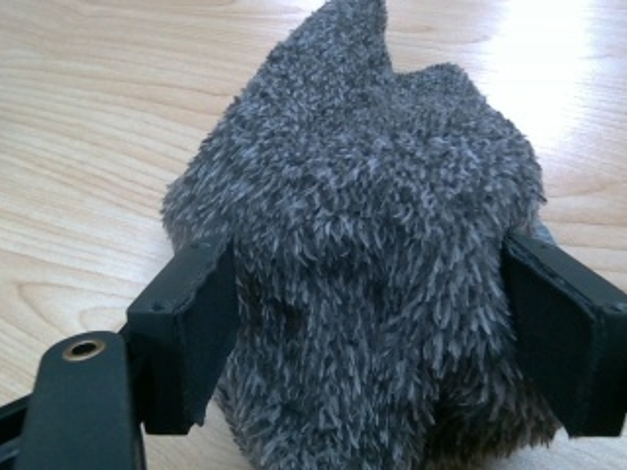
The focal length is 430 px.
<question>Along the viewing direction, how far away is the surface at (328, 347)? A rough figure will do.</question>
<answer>3 inches</answer>
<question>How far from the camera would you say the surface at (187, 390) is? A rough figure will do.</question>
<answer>3 inches</answer>
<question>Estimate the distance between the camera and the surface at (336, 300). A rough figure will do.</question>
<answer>4 inches</answer>
